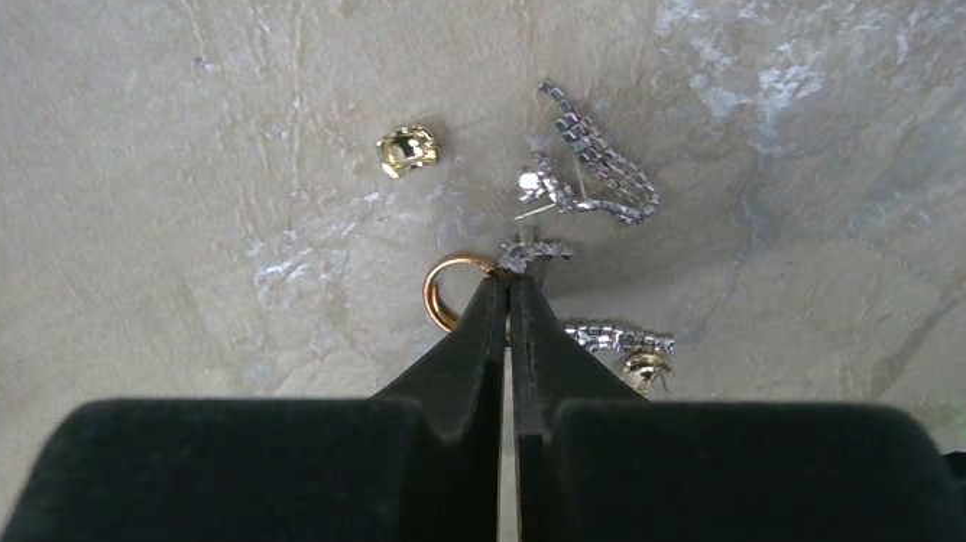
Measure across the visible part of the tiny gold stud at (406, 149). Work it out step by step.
True size ≈ 1.2 cm
Opposite edges: (380, 159), (434, 139)
Size in the image = √((434 - 380)² + (159 - 139)²) = 58 px
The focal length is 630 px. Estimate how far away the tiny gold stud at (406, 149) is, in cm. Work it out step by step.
Depth = focal length × true size / size in the image = 630 × 1.2 / 58 = 13.0 cm
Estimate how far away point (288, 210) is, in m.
0.143
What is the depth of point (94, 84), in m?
0.130
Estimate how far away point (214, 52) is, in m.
0.127
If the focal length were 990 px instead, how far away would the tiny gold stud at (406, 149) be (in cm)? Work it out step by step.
Depth = focal length × true size / size in the image = 990 × 1.2 / 58 = 20.5 cm
